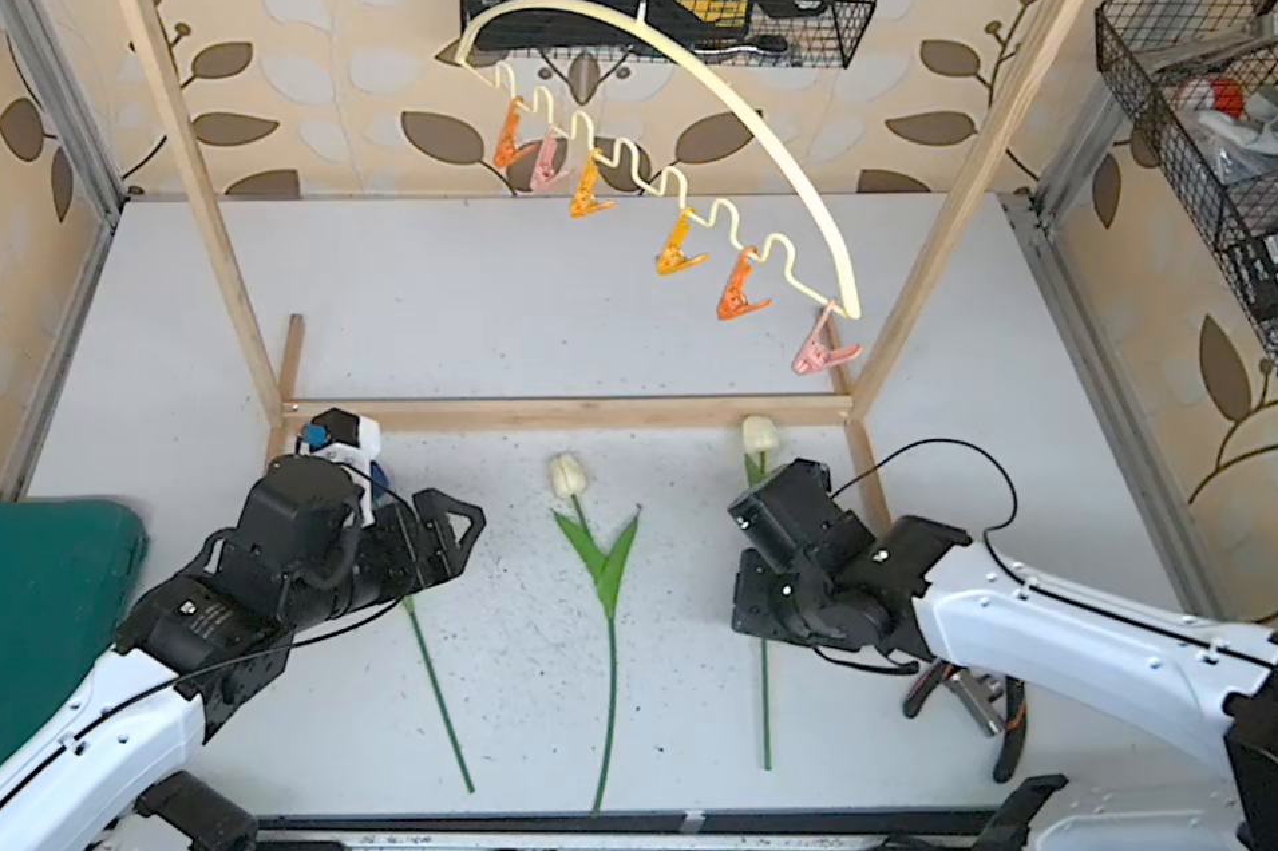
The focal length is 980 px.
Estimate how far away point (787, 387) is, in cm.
106.6
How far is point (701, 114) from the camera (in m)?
1.171
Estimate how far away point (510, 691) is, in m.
0.861
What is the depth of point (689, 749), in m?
0.829
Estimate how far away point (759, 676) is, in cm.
85.1
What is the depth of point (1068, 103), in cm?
114.6
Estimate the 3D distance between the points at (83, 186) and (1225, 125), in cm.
118.2
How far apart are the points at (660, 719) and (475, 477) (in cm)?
28.4
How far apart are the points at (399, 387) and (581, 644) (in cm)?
33.6
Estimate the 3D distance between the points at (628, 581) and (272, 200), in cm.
66.6
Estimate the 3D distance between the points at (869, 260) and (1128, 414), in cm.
47.9
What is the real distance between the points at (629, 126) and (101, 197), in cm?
66.2
